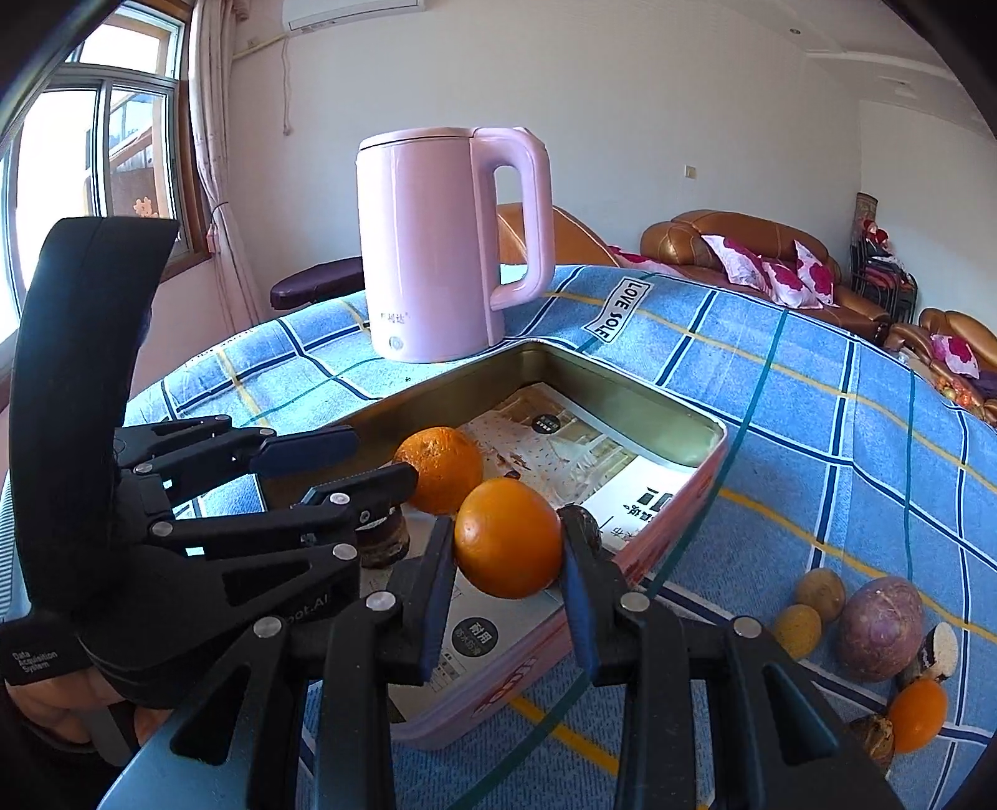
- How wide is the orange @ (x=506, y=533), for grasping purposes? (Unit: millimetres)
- Roughly 31 mm
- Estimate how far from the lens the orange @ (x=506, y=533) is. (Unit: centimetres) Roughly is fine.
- Roughly 10 cm
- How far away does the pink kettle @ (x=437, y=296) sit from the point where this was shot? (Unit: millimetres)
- Roughly 316 mm
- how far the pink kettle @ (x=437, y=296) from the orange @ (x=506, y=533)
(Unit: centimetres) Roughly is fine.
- Roughly 26 cm
